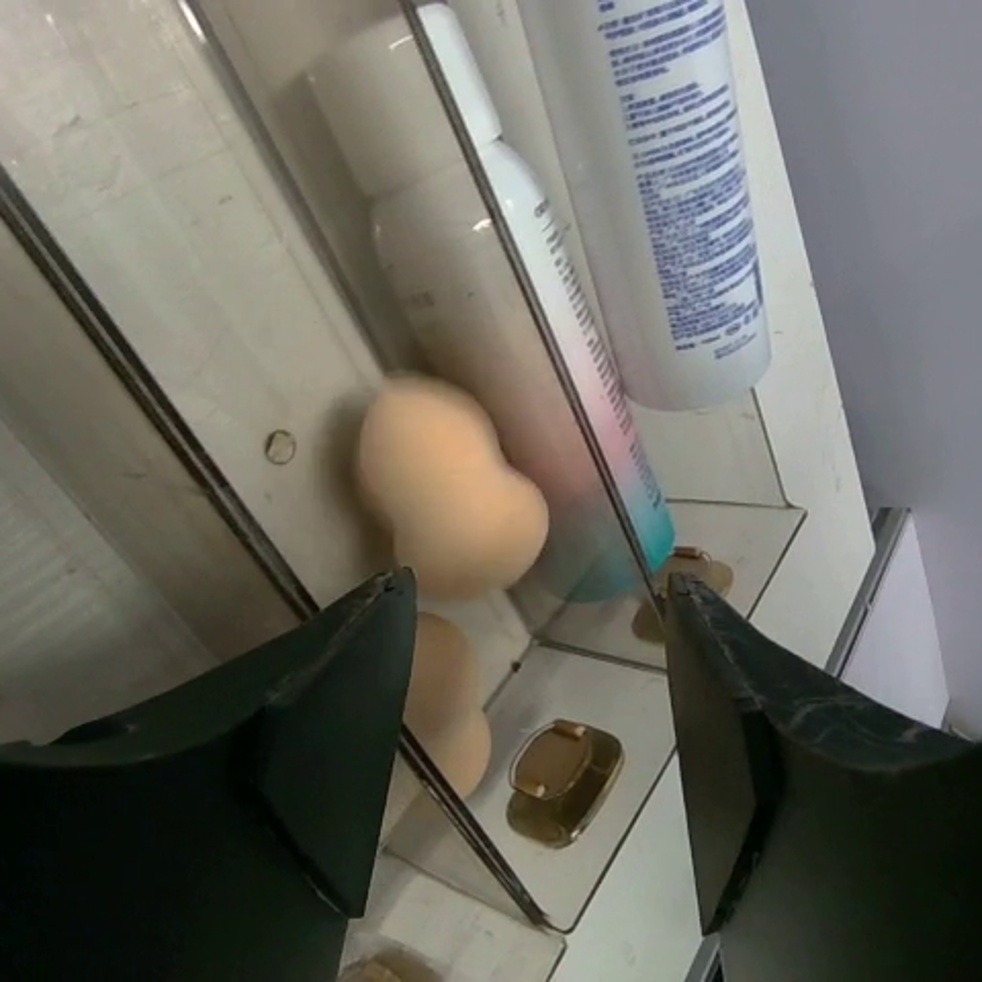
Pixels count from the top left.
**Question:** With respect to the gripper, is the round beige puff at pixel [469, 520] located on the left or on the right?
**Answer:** left

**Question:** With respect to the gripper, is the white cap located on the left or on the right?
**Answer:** left

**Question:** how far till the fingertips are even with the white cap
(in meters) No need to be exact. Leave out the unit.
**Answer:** 0.09

